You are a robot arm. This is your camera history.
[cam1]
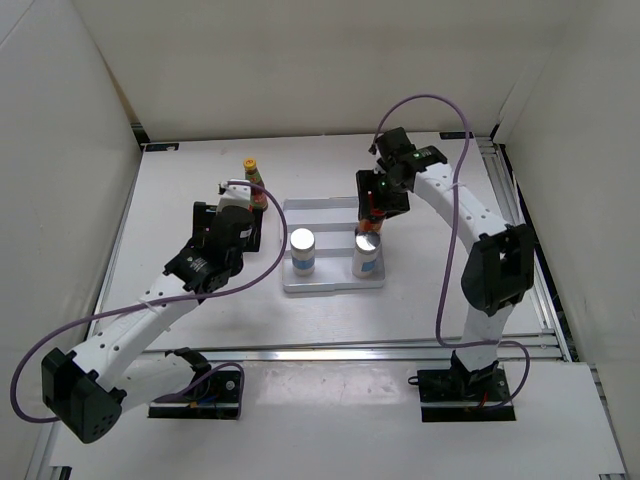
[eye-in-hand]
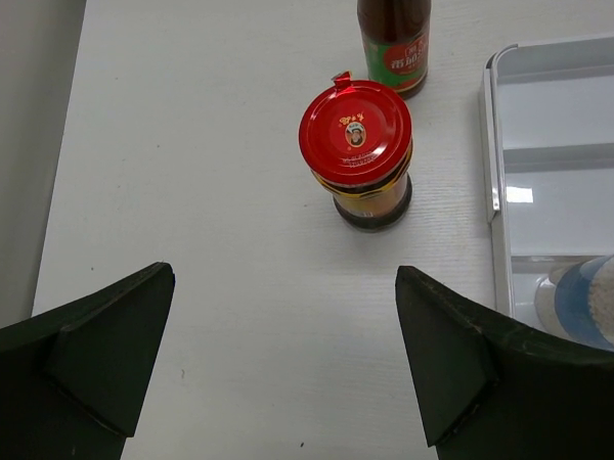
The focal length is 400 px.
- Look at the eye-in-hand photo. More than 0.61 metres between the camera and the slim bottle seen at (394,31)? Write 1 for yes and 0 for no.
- 0
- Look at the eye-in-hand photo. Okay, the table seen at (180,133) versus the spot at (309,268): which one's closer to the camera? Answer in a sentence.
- Of the table seen at (180,133) and the spot at (309,268), the lower depth value goes to the spot at (309,268).
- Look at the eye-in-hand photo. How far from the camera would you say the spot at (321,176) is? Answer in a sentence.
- The camera sees the spot at (321,176) at a depth of 0.235 metres.
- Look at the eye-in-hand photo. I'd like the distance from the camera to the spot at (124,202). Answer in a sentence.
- In camera coordinates, the spot at (124,202) has a depth of 0.427 metres.
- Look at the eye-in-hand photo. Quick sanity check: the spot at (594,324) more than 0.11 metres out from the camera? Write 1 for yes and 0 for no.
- 1
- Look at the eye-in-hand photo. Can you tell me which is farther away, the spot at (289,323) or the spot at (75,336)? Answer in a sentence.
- Comparing the spot at (75,336) and the spot at (289,323), the more distant object is the spot at (289,323).
